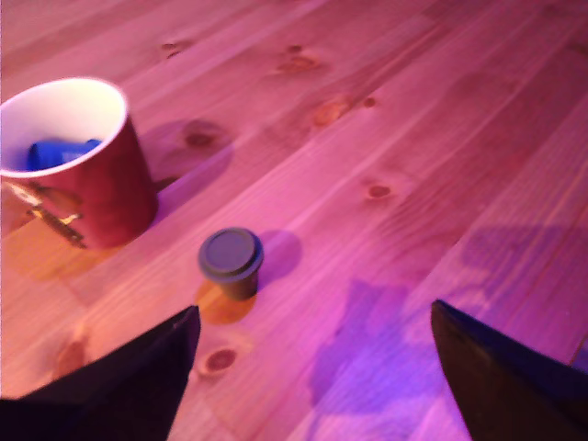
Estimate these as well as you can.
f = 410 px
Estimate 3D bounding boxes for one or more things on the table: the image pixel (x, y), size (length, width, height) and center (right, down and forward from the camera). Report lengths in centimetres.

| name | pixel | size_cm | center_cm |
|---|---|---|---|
| small black cup | [231, 259] | [3.4, 2.9, 4.2] | [-3.3, 3.0, 24.1] |

